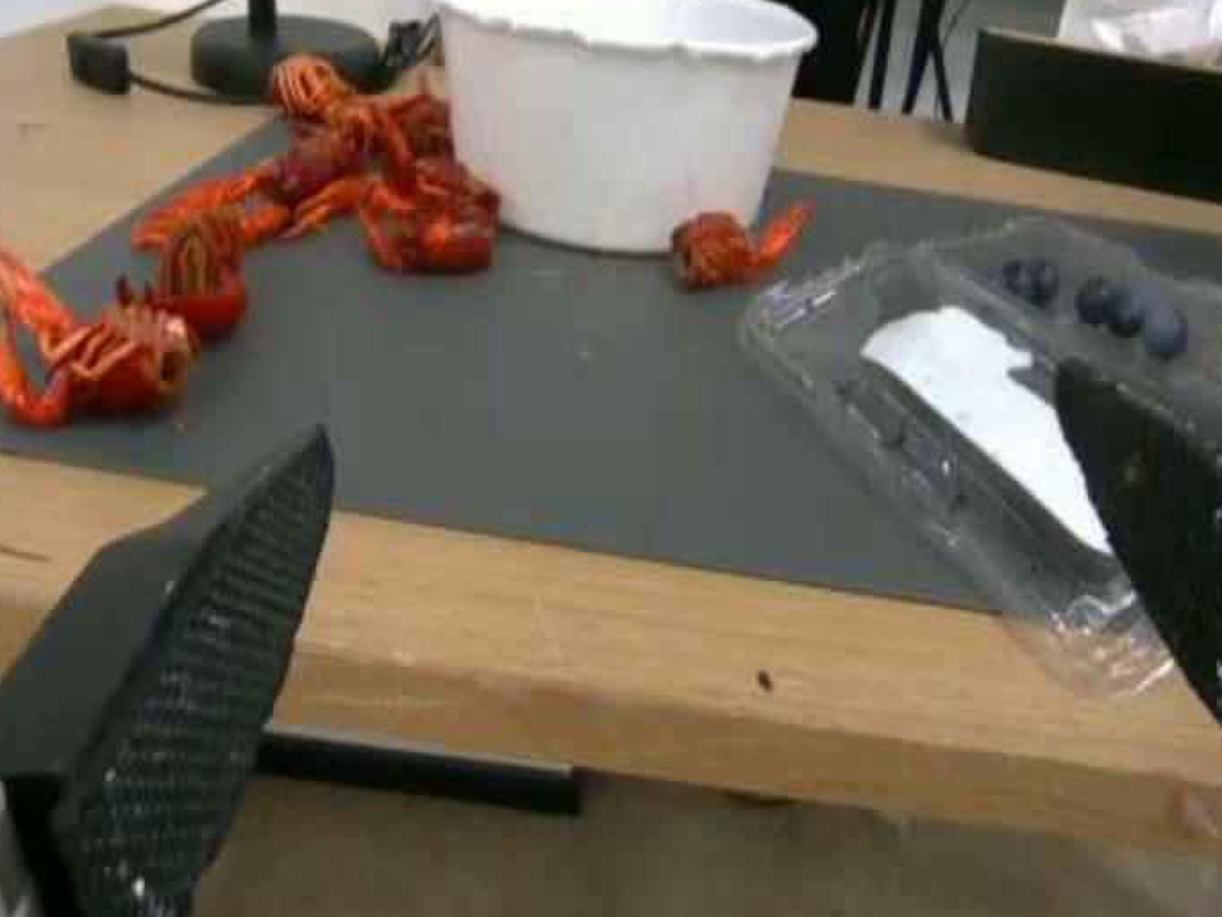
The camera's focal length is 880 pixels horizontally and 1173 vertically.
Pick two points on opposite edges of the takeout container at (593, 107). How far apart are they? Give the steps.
Real size ≈ 17.8 cm
Edge pixels: (449, 87), (778, 134)
Size in the image = √((778 - 449)² + (134 - 87)²) = 332 px
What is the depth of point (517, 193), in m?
0.466
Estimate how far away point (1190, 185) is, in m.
0.700
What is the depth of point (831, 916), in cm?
112.5
